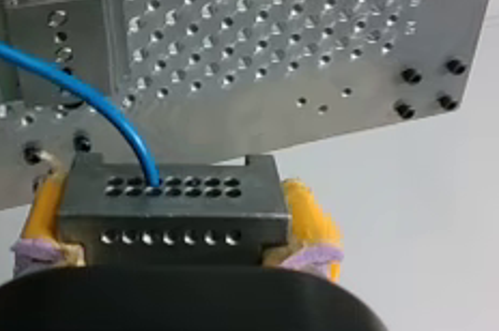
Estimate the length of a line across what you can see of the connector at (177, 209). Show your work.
Actual size ≈ 4.2 cm
Endpoints: (59, 208), (287, 211)
Size in pixels = √((287 - 59)² + (211 - 208)²) = 228 px
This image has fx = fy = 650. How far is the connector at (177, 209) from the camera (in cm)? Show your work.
Distance = focal length × actual size / size in pixels = 650 × 4.2 / 228 = 12.0 cm
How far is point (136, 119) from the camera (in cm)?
38.5
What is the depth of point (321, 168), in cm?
100.0
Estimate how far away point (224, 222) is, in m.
0.116
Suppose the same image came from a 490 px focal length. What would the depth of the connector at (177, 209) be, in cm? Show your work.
Distance = focal length × actual size / size in pixels = 490 × 4.2 / 228 = 9.0 cm
